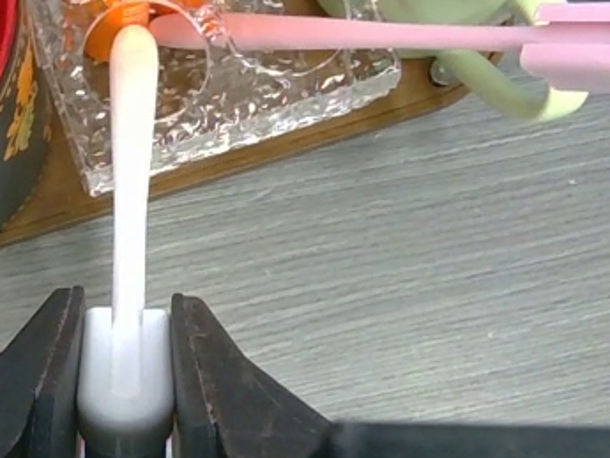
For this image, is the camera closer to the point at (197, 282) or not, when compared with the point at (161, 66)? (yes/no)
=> no
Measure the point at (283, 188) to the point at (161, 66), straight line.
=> 11.4 cm
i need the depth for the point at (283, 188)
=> 33.2 cm
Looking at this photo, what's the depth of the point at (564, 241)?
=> 35.9 cm
